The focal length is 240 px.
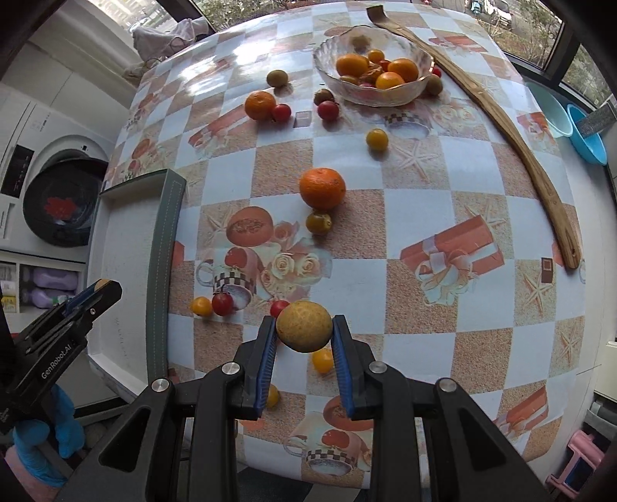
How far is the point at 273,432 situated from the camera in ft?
0.64

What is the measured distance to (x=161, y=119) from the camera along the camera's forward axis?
1.014 ft

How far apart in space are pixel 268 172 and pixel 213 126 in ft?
0.42

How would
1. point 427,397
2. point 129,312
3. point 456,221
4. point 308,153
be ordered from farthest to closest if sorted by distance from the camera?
1. point 129,312
2. point 308,153
3. point 456,221
4. point 427,397

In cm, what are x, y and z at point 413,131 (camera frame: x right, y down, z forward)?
(11.2, -13.4, 19.4)

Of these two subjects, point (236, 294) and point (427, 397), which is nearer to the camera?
point (427, 397)

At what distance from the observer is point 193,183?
26.1 centimetres

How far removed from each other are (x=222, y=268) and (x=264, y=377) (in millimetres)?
176

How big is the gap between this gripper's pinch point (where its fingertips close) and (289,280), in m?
0.09

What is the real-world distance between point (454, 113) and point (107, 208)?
53.6cm

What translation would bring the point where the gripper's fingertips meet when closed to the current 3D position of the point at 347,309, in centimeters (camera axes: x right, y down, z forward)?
(3.7, 0.2, 6.7)

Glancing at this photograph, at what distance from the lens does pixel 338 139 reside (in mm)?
215

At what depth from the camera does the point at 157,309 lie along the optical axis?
0.23 metres

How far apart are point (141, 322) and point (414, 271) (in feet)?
1.07

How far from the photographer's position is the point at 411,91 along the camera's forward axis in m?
0.16

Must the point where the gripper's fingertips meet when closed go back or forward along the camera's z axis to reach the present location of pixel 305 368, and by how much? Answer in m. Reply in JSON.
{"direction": "forward", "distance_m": 0.071}

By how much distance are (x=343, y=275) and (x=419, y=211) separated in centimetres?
8.9

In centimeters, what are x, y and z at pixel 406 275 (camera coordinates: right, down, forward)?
(8.7, 1.0, 18.5)

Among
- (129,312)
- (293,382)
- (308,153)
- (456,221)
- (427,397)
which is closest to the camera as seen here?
(427,397)

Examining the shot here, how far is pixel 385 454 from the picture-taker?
0.129 feet

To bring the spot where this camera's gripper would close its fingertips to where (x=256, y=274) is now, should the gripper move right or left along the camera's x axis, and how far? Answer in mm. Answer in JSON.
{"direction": "left", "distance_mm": 45}

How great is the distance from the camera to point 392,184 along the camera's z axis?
0.644 ft

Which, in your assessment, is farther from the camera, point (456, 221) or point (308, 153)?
point (308, 153)

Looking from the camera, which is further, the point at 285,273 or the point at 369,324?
the point at 285,273

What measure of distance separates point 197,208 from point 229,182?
5.0 centimetres

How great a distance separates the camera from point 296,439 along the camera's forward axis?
18.8cm

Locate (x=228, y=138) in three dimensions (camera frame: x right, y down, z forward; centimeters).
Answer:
(-9.2, -15.5, 25.4)
